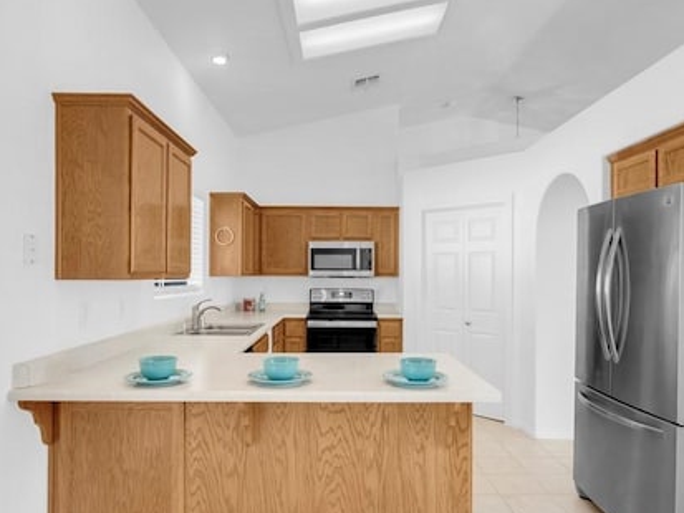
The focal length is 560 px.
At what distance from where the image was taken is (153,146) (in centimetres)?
266

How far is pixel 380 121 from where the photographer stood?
668cm

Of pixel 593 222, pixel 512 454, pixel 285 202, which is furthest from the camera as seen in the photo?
pixel 285 202

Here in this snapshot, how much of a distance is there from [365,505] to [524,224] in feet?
10.4

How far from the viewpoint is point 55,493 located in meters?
2.31

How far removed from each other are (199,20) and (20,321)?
2.27m

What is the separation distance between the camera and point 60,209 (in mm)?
2380

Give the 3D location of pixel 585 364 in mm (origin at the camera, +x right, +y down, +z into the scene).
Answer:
(1409, 632, 3291)

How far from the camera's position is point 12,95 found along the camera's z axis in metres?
2.09

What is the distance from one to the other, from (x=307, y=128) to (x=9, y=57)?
4.74 m

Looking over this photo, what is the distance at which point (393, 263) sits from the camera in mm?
6426

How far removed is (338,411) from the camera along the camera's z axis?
7.81 feet

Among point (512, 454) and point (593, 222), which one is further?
point (512, 454)

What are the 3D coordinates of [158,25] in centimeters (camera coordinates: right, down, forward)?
(-116, -145, 358)

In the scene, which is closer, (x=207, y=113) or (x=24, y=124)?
(x=24, y=124)

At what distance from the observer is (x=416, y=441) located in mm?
2369

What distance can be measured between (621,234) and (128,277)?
7.88 ft

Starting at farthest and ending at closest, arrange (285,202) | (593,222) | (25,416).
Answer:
1. (285,202)
2. (593,222)
3. (25,416)

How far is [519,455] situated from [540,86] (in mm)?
3574

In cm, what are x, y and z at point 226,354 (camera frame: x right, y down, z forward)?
(-62, 53, 299)

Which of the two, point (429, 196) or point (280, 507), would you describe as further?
point (429, 196)

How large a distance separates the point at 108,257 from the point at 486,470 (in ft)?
9.57

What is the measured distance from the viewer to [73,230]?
2384 mm
